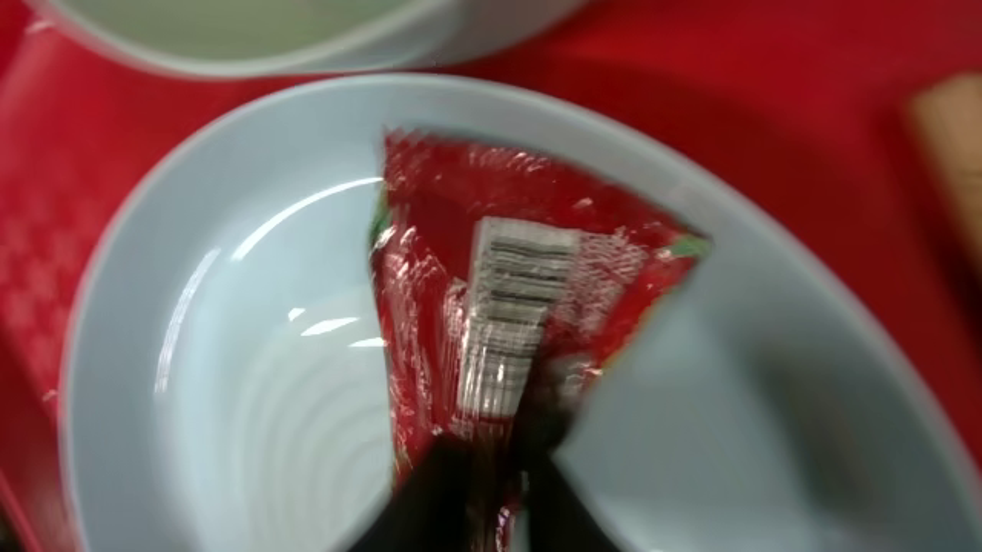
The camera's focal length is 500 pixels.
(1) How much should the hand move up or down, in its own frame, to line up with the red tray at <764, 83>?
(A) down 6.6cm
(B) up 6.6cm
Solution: (B) up 6.6cm
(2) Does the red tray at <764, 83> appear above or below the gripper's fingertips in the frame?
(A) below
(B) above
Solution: (B) above
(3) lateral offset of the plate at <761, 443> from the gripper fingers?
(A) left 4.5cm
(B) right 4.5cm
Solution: (B) right 4.5cm
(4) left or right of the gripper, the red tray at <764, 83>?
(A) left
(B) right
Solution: (B) right
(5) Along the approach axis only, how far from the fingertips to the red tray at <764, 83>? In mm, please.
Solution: 10mm.
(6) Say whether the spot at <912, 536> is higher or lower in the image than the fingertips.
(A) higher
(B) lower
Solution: (B) lower
